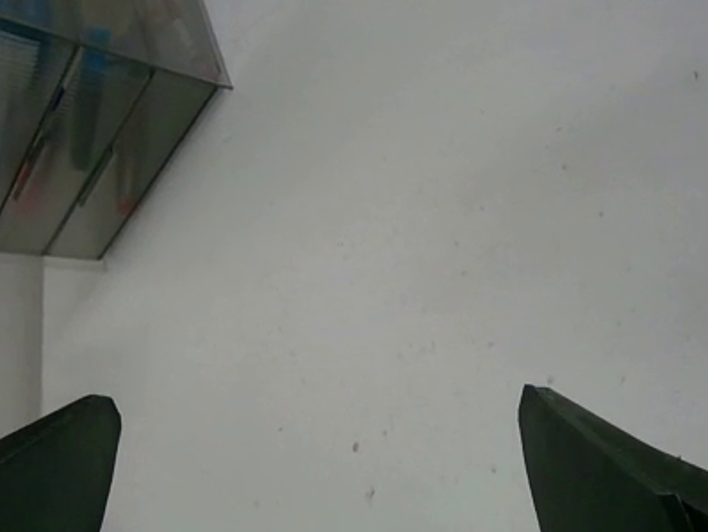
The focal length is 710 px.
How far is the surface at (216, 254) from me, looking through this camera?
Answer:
50.5 cm
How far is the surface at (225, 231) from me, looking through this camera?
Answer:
49.9 cm
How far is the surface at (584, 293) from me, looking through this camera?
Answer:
28.6 cm
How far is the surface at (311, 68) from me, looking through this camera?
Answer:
44.3 cm
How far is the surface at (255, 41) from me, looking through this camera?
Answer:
49.2 cm
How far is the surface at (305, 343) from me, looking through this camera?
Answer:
41.8 cm
